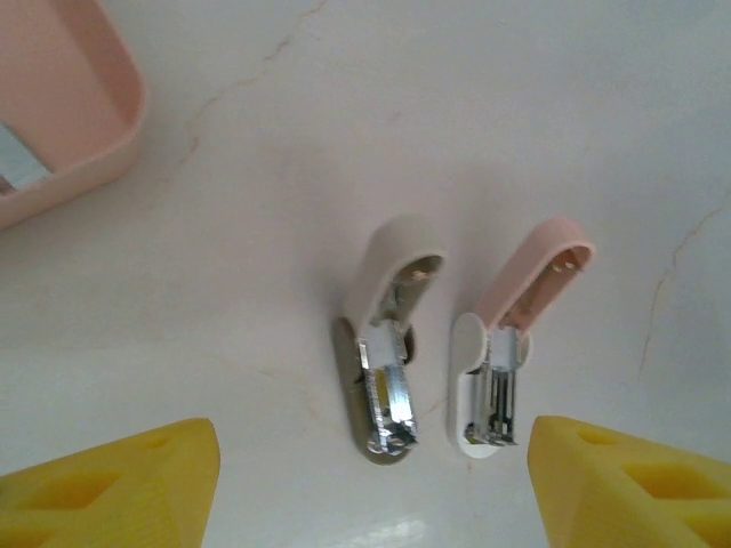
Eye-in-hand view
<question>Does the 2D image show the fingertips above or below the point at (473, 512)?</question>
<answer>above</answer>
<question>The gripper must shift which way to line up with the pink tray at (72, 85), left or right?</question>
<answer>left</answer>
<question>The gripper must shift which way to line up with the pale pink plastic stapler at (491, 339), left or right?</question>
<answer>right</answer>
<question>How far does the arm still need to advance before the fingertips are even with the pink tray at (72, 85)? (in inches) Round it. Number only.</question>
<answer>4</answer>
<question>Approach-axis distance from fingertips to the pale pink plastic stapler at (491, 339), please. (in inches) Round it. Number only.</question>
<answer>4</answer>
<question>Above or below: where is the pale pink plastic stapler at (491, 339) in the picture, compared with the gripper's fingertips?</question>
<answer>above</answer>
